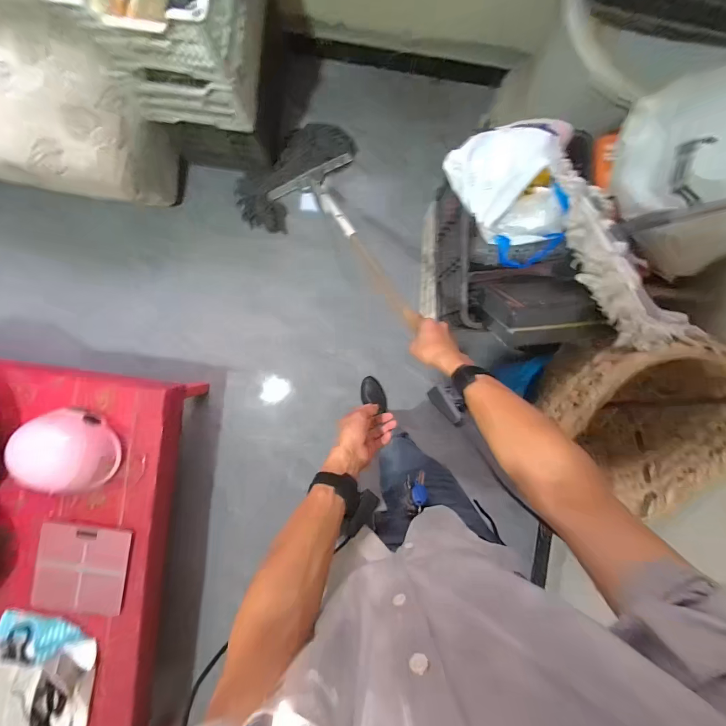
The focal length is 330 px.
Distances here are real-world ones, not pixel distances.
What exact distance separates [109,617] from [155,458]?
53.2 cm

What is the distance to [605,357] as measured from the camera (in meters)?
0.754

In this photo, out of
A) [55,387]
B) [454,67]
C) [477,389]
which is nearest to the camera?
[477,389]

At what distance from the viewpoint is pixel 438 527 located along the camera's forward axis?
0.498 metres

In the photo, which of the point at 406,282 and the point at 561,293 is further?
the point at 406,282

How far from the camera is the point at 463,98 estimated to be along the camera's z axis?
1332mm

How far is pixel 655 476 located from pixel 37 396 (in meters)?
1.900

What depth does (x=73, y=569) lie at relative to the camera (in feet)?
3.420

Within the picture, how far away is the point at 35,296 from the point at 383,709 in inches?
79.18

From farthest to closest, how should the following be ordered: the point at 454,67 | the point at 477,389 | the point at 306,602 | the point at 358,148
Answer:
1. the point at 358,148
2. the point at 454,67
3. the point at 477,389
4. the point at 306,602

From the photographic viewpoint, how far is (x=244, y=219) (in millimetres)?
1419

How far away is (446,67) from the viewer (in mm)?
1286

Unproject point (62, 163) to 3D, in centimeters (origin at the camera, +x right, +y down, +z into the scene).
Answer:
(-94.6, -62.8, 104.4)

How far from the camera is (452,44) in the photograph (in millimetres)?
1229

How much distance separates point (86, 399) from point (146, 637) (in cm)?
84.0

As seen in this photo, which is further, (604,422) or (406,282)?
(406,282)

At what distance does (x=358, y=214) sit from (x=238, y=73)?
0.853 meters

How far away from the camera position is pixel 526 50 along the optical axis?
3.710 feet

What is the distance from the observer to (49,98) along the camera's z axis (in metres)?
1.028

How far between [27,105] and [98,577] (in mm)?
1509

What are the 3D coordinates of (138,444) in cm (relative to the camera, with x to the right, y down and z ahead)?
(-71.0, 25.8, 104.9)

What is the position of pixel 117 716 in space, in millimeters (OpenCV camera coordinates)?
(-805, 1160, 1090)

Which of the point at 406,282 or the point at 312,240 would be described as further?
the point at 406,282
